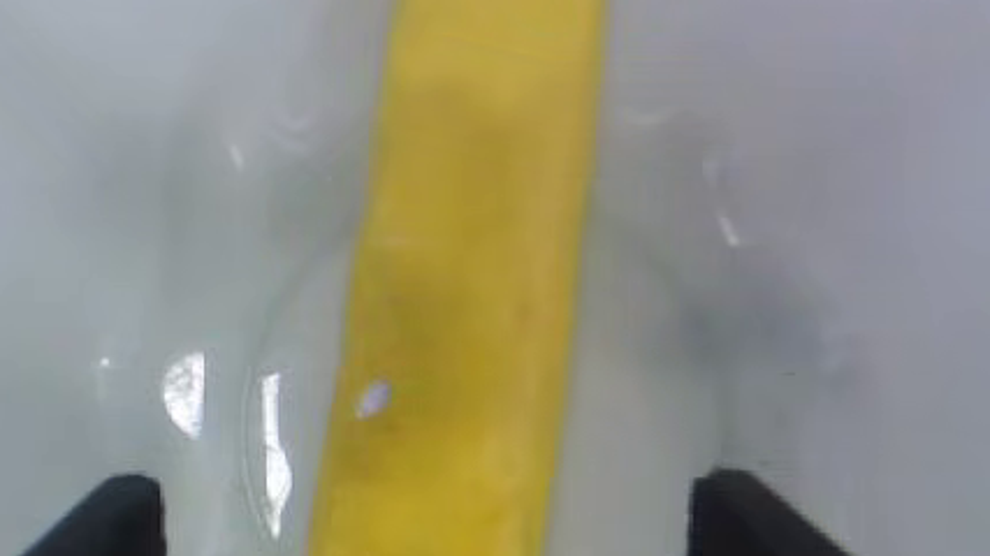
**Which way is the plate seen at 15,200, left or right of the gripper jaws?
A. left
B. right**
A

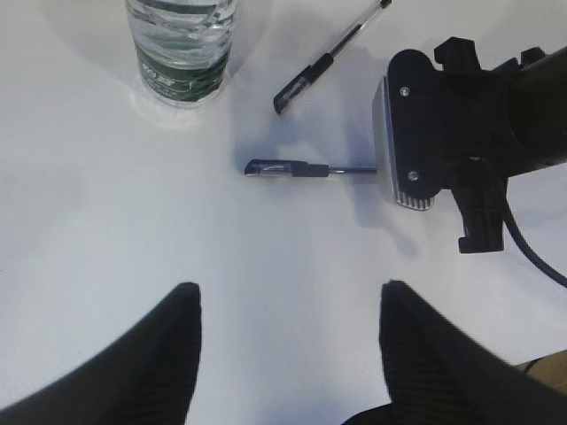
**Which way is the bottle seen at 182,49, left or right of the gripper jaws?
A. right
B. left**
B

